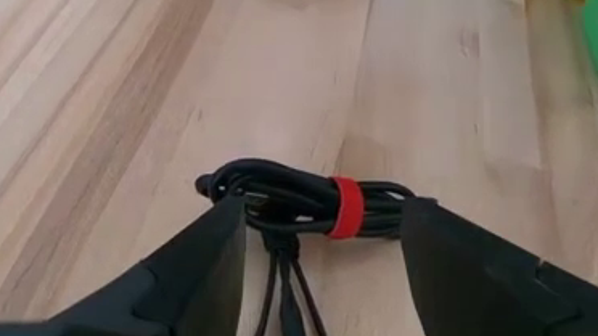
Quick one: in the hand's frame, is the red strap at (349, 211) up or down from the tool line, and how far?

6.6 centimeters down.

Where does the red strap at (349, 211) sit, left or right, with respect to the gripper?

Right.

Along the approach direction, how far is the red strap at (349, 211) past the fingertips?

Roughly 12.7 centimeters.

